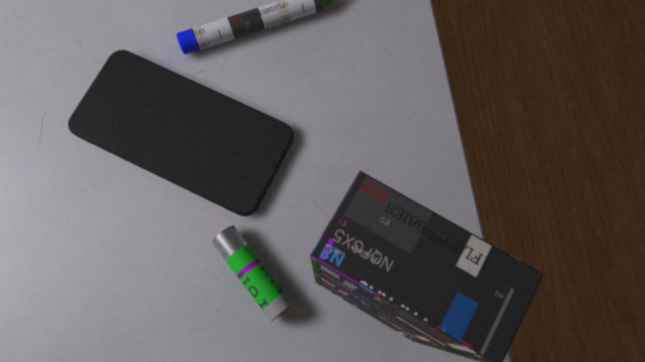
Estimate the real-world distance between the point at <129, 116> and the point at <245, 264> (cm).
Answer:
Approx. 13.7 centimeters.
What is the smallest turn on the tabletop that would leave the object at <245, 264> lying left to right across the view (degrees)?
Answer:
Approx. 51 degrees.
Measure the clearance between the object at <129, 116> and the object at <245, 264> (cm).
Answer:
Approx. 0.9 centimeters.
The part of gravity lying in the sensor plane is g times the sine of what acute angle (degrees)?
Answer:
Approx. 14 degrees.
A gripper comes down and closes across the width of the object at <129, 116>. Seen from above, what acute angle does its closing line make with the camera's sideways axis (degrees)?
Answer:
Approx. 64 degrees.
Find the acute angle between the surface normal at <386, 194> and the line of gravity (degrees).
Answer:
Approx. 1 degree.
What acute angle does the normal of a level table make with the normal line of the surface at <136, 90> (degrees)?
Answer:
Approx. 0 degrees.
